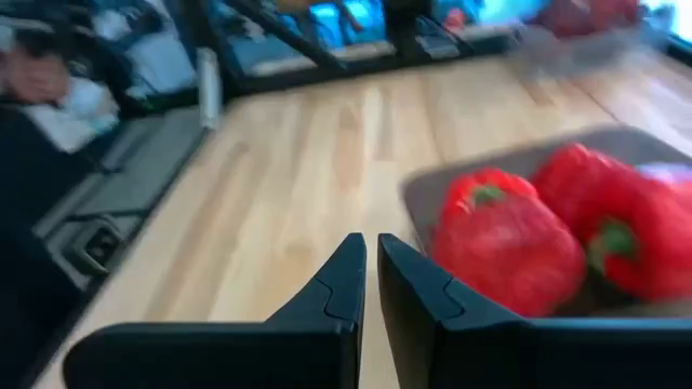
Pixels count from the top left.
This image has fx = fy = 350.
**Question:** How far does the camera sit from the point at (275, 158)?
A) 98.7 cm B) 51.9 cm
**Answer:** B

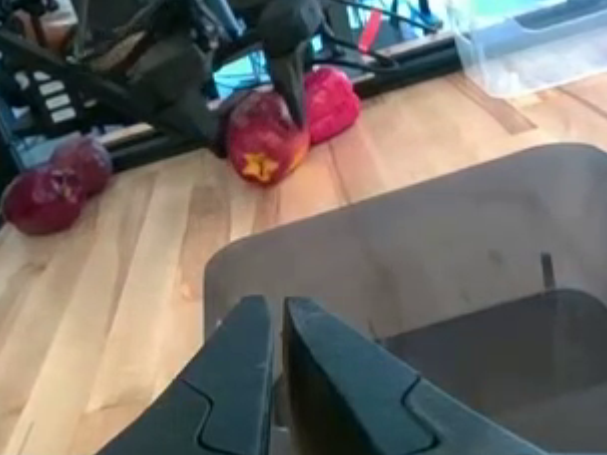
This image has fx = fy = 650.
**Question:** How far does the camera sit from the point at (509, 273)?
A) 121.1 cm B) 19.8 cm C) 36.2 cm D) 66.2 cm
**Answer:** C

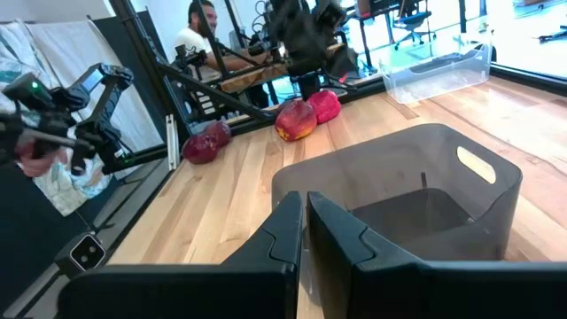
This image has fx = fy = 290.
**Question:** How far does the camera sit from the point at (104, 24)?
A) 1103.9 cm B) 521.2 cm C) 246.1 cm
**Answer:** C

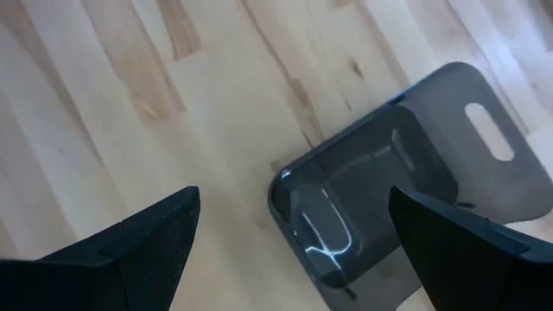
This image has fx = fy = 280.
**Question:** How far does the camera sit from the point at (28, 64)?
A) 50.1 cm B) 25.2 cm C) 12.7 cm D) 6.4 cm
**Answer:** B

